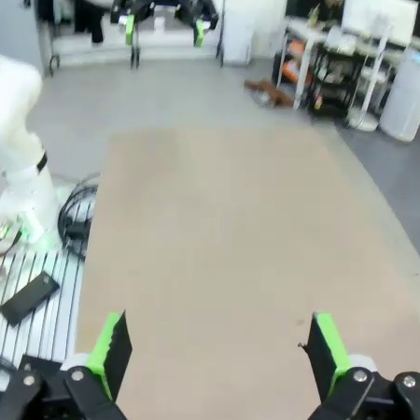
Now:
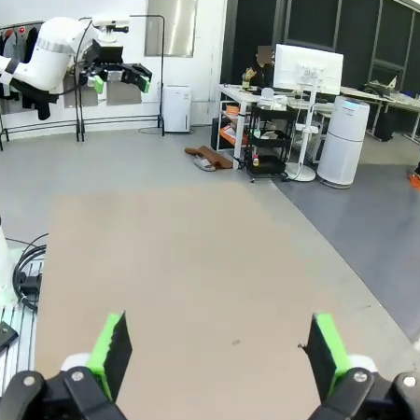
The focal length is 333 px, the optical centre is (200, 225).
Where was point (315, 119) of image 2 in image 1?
[382, 68]
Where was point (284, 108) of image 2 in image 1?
[351, 53]
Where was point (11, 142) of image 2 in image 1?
[62, 68]
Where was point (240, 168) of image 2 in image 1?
[301, 107]
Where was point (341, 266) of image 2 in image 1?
[395, 226]
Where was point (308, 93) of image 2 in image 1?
[377, 40]
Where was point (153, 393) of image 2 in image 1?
[206, 377]
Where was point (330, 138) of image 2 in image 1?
[396, 90]
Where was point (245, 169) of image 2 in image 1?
[306, 109]
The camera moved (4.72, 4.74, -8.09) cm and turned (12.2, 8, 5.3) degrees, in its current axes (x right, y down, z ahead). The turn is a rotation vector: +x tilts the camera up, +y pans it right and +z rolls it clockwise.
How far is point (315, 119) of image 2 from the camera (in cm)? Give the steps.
In image 1: (382, 68)
Lens distortion: too large to triangulate
Estimated depth ≈ 327.8 cm
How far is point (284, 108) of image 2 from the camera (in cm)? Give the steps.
In image 1: (351, 53)
Lens distortion: too large to triangulate
Estimated depth ≈ 282.8 cm
